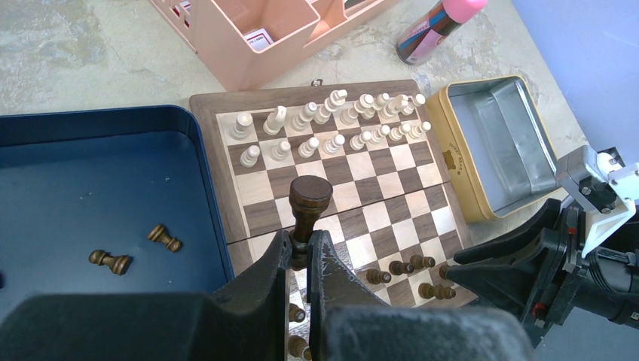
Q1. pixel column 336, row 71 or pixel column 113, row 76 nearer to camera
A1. Pixel column 113, row 76.

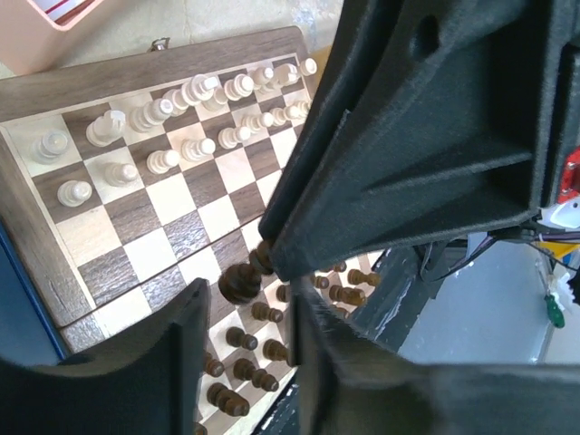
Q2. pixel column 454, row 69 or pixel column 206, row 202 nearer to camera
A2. Pixel column 454, row 69.

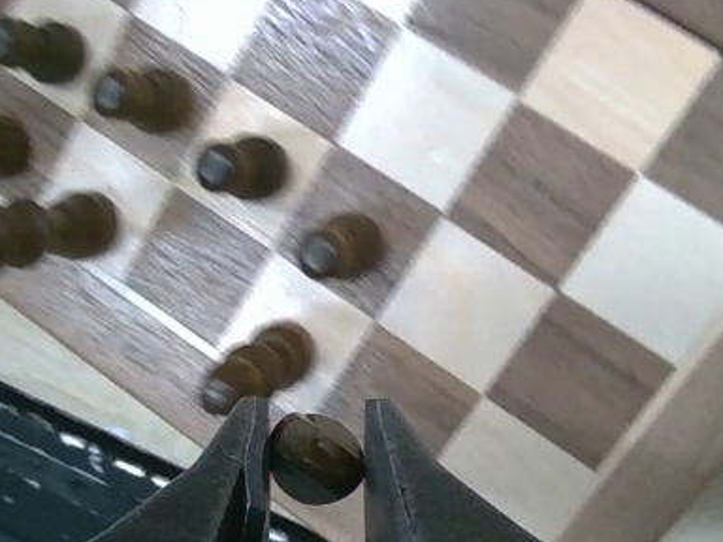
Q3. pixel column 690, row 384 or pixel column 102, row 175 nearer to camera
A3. Pixel column 690, row 384.

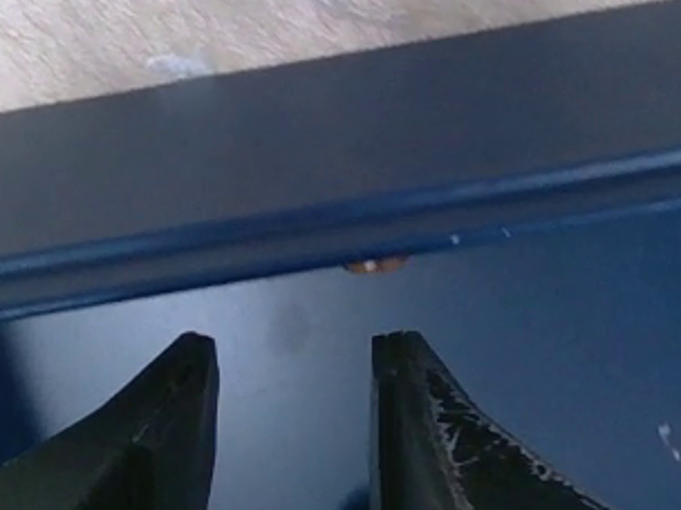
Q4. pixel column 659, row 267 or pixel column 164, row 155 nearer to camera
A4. Pixel column 164, row 155.

